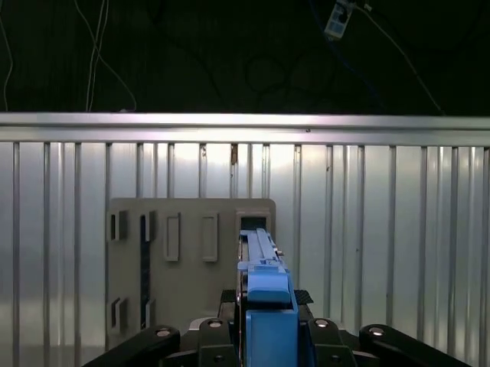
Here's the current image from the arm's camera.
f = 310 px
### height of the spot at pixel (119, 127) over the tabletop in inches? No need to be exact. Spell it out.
zero inches

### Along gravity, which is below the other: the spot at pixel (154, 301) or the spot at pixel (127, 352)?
the spot at pixel (154, 301)

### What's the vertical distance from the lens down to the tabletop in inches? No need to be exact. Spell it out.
fifteen inches

